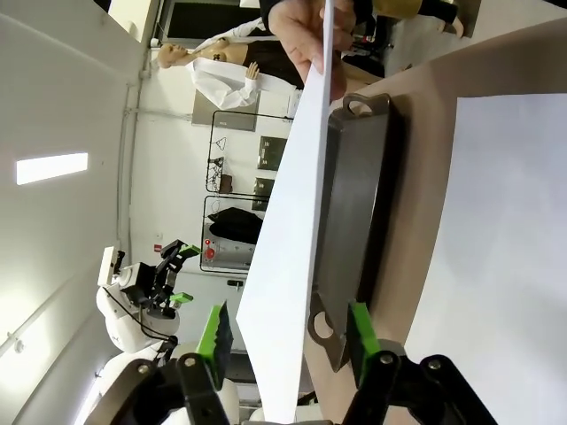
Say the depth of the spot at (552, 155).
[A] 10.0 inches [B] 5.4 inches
B
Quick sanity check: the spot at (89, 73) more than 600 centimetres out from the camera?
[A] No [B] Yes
A
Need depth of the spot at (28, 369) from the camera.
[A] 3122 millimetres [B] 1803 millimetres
B
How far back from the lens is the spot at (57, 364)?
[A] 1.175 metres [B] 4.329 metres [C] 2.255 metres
C
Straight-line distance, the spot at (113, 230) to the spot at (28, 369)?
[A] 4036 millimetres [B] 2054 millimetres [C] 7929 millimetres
B
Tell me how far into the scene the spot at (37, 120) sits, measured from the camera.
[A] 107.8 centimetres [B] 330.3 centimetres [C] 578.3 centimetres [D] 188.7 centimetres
D
